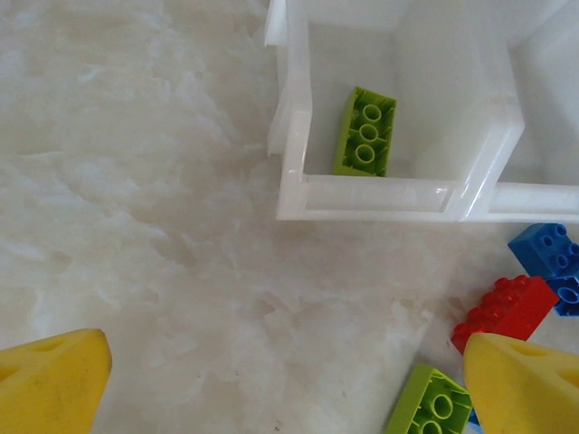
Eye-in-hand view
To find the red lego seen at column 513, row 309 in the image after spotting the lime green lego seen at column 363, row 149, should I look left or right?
right
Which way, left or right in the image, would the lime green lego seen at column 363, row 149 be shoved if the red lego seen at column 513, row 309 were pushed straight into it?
left
